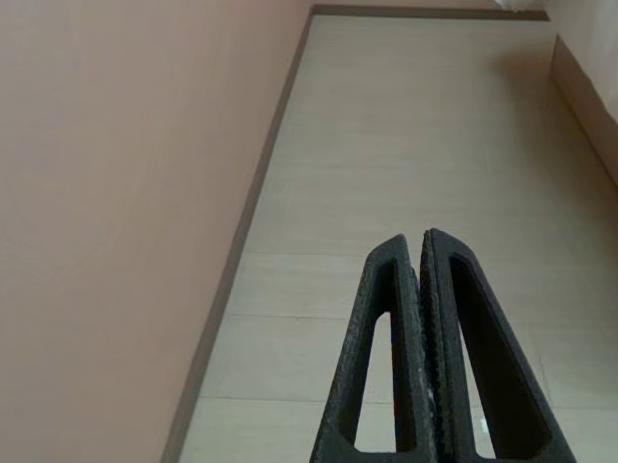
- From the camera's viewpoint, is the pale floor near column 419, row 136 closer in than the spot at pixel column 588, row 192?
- No.
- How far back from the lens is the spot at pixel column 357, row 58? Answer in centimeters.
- 233.2 cm.
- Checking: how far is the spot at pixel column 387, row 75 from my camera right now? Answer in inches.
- 86.5 in.
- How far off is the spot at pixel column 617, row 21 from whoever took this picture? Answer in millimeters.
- 1140 mm.
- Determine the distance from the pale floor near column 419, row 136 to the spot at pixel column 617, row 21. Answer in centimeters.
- 70.4 cm.
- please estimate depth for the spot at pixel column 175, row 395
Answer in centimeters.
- 92.7 cm.
